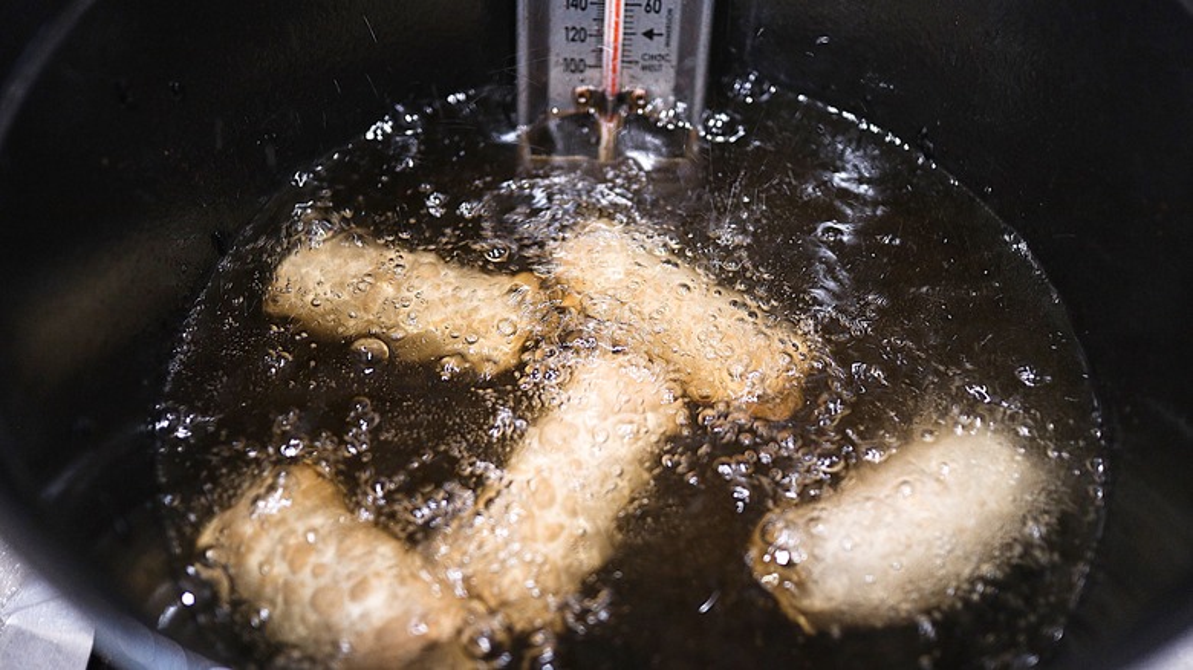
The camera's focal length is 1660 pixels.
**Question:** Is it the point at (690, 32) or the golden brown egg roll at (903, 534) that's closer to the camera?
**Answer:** the golden brown egg roll at (903, 534)

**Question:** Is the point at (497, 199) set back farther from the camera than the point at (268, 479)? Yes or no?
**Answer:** yes

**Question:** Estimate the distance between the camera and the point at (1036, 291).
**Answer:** 0.596m

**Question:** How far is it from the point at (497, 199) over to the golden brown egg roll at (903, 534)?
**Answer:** 0.196m

